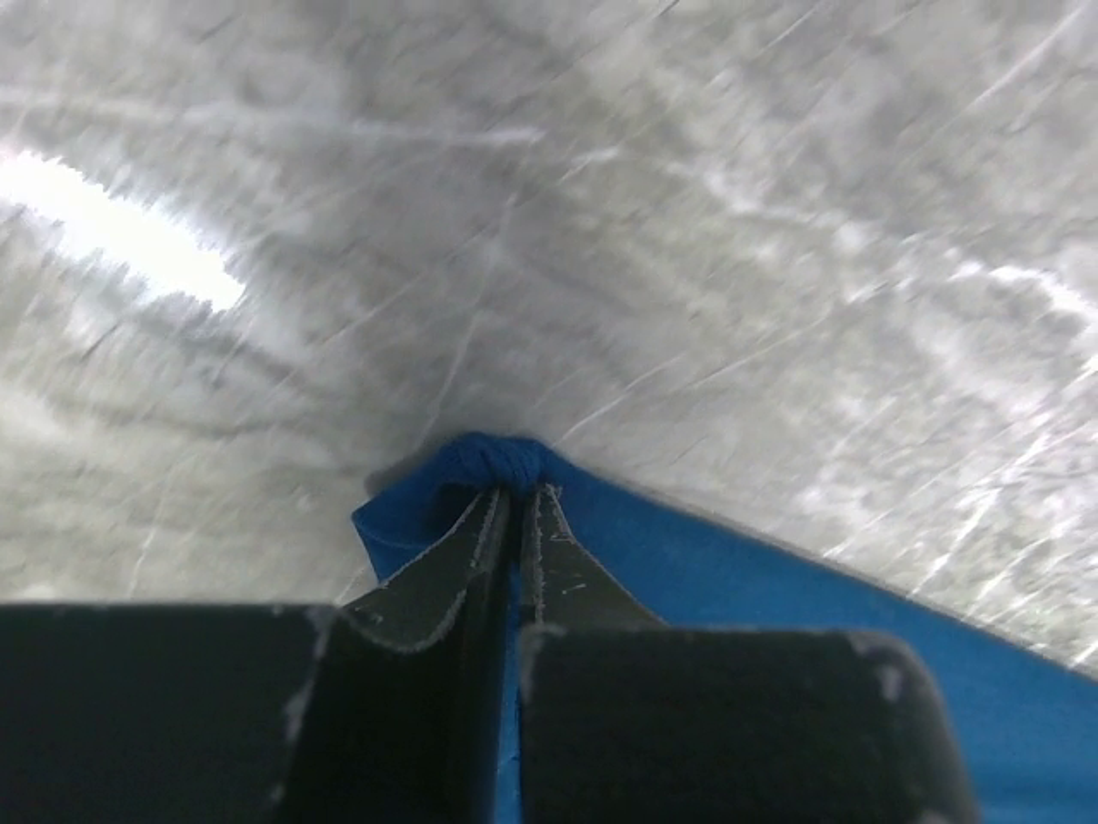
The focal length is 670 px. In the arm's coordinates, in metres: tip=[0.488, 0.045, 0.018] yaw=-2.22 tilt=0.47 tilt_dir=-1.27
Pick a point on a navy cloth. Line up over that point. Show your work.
Navy cloth: pixel (1023, 713)
Going straight down, the gripper lands at: (514, 482)
Offset right in the image ≈ 0.209 m
Offset up in the image ≈ -0.149 m
Image right, in the arm's axes = (cos(yaw), sin(yaw)) = (cos(-2.22), sin(-2.22)) = (-0.605, -0.797)
Image up, in the arm's axes = (-sin(yaw), cos(yaw)) = (0.797, -0.605)
Move = offset right × image right + offset up × image up = 0.209 × (-0.605, -0.797) + (-0.149) × (0.797, -0.605) = (-0.245, -0.076) m
Target = tip + move = (0.488, 0.045) + (-0.245, -0.076) = (0.243, -0.031) m
Length of the move = √((-0.245)² + (-0.076)²) = 0.257 m
Lined up already (within 0.02 m)? 0.257 ≥ 0.02, so no
